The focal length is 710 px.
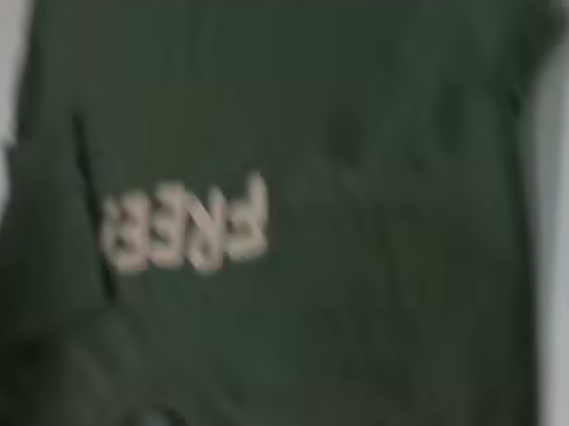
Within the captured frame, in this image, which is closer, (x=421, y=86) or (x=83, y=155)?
(x=421, y=86)

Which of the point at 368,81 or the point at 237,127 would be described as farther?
the point at 237,127

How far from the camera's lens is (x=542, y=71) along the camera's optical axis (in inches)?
12.13

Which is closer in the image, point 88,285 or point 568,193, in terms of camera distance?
point 568,193

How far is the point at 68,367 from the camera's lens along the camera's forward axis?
540 mm

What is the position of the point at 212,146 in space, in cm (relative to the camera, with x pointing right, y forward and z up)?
(-4.7, 46.7, 4.3)

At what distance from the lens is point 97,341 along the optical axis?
520 millimetres

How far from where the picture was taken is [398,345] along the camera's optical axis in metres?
0.33

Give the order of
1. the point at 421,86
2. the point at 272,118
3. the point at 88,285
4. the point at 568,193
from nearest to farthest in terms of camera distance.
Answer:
the point at 568,193 → the point at 421,86 → the point at 272,118 → the point at 88,285

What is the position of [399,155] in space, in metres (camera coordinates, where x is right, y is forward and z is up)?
(0.058, 0.354, 0.029)

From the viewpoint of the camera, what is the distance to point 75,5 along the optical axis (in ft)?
2.13

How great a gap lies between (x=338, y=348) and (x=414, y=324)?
49 mm

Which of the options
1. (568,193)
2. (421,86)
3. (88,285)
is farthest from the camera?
(88,285)

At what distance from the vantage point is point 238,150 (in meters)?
0.45

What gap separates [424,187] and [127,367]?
25.7 cm

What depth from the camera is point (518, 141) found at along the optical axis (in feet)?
1.01

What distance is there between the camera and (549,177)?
0.979ft

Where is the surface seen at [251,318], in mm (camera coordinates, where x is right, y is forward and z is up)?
(-19, 412, -61)

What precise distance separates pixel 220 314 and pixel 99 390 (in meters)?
0.13

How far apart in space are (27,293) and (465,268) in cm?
41.0

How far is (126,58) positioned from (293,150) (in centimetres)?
22.0

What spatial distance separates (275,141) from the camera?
425 millimetres

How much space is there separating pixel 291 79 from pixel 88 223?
22.4 cm
